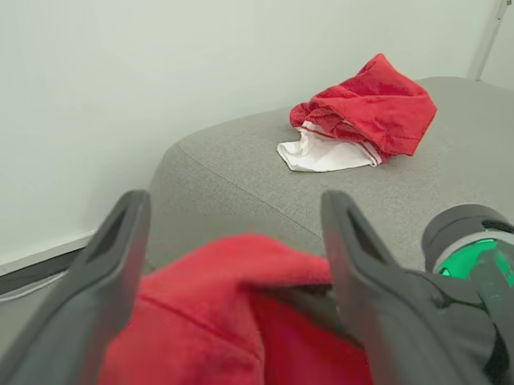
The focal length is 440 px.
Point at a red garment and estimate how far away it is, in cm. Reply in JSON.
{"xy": [374, 110], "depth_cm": 52.0}
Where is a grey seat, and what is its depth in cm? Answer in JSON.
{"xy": [226, 188], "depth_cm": 54.3}
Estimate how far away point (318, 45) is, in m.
0.966
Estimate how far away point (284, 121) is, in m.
0.661
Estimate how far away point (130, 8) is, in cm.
63.2
